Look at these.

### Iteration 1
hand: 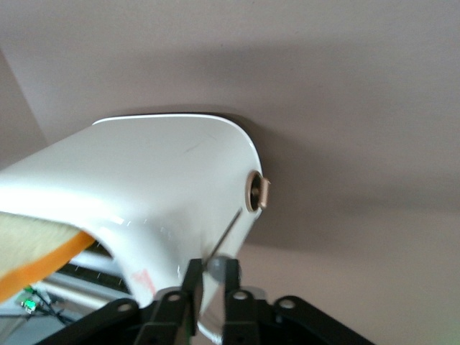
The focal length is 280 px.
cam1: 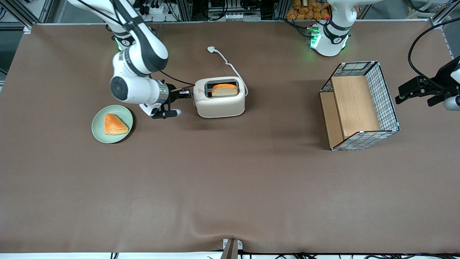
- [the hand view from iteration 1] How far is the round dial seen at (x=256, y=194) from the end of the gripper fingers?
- Around 0.110 metres to the round dial seen at (x=256, y=194).

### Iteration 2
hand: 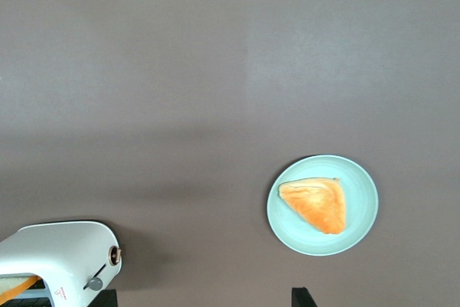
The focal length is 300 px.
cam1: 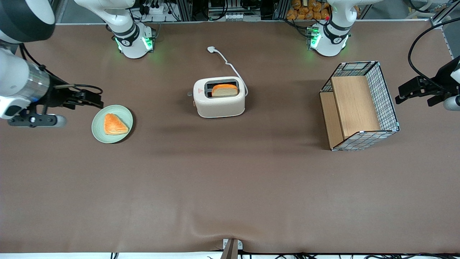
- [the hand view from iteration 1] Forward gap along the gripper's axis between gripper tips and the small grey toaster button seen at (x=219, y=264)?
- 0.017 metres more.
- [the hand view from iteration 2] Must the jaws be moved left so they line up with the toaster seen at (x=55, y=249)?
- yes
